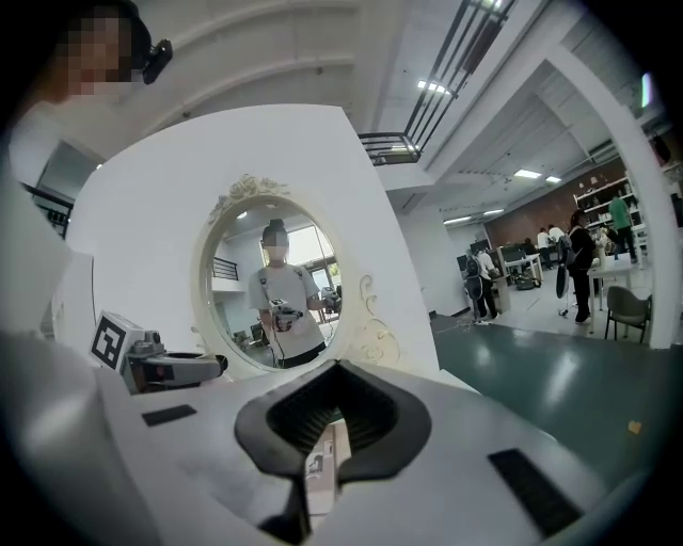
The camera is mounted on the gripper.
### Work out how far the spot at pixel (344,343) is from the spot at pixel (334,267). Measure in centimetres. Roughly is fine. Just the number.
22

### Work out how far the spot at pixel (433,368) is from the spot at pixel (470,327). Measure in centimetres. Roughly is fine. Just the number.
247

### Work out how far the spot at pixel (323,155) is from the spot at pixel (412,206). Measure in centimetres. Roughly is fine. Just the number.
314

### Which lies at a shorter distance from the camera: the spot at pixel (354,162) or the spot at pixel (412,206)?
spot at pixel (354,162)

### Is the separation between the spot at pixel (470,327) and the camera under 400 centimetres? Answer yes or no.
Yes.

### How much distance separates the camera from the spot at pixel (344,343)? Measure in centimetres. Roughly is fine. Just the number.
44

